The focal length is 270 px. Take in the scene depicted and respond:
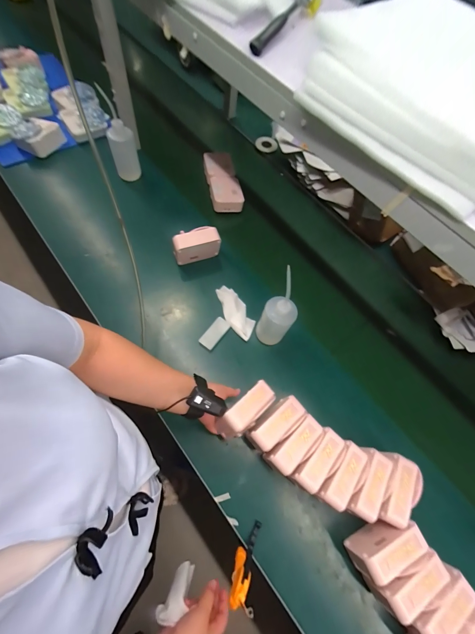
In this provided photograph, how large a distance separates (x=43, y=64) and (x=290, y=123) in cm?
111.9

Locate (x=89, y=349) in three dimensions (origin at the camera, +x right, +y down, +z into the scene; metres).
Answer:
(-0.217, 0.048, 0.394)

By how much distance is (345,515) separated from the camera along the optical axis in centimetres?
58.1

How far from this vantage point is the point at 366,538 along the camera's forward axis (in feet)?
1.743

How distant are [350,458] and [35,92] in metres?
1.462

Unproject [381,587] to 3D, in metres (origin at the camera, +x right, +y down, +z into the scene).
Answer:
(0.250, 0.471, 0.468)

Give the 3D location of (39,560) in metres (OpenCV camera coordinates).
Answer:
(-0.143, 0.176, 0.194)

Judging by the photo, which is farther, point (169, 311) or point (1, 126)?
point (1, 126)

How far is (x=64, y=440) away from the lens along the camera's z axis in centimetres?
22.7

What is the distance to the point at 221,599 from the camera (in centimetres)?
49.0

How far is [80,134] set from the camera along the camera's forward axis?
89.5 centimetres

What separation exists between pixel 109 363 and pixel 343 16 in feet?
2.048

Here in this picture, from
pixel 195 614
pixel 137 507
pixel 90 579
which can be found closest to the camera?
pixel 90 579

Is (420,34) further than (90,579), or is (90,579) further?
(420,34)

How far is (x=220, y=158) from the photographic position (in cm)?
91.9

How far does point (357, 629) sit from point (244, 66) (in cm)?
98.9

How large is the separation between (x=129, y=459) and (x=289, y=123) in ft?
1.903

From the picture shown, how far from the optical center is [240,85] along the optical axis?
1.514 ft

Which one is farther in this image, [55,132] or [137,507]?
[55,132]

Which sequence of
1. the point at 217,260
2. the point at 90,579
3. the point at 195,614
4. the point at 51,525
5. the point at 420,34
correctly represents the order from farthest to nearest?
the point at 217,260, the point at 420,34, the point at 195,614, the point at 90,579, the point at 51,525

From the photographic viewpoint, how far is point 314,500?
0.593 metres

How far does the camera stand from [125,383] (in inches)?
16.80

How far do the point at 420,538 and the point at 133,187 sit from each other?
114.1cm
